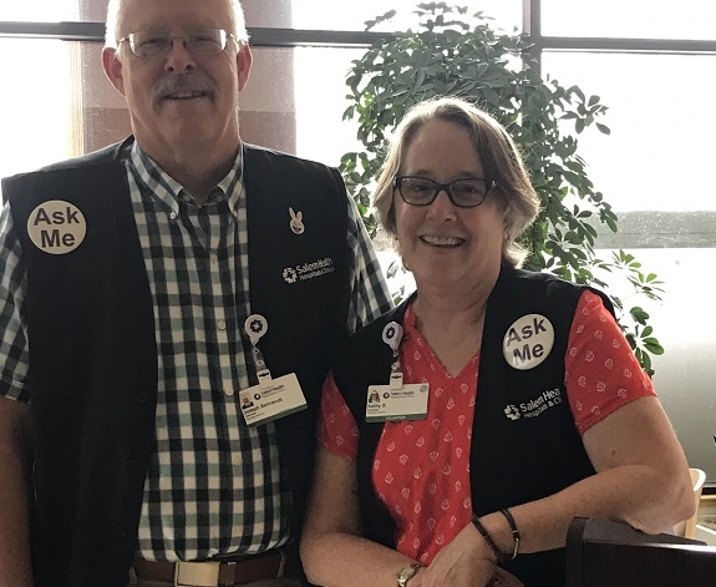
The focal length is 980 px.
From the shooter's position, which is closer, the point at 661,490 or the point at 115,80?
the point at 661,490

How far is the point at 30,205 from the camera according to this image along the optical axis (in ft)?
6.47

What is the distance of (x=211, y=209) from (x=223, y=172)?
0.10 m

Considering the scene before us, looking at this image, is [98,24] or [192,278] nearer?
[192,278]

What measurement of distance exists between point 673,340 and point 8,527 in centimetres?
415

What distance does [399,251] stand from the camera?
6.60ft

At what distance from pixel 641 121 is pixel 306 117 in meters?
1.82

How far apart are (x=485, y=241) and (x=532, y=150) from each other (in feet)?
6.09

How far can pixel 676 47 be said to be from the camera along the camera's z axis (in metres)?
5.24

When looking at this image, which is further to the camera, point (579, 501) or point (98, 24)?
point (98, 24)

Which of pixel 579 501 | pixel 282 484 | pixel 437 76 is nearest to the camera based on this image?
pixel 579 501

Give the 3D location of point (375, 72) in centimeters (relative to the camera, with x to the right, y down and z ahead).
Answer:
(7, -92, 407)

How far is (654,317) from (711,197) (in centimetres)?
74

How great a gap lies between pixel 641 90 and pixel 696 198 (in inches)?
26.0

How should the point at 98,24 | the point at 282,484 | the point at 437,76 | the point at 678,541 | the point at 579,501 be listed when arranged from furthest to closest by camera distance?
1. the point at 98,24
2. the point at 437,76
3. the point at 282,484
4. the point at 579,501
5. the point at 678,541

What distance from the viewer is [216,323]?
1.98 meters

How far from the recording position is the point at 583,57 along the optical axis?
5.16 m

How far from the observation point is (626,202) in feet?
17.2

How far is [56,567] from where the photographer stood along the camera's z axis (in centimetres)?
193

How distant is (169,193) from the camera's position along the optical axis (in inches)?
79.4

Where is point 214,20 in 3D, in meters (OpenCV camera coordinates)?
(-0.30, -0.57, 2.03)

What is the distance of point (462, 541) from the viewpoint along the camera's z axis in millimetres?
1612

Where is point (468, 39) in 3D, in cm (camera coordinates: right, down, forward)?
(42, -97, 374)
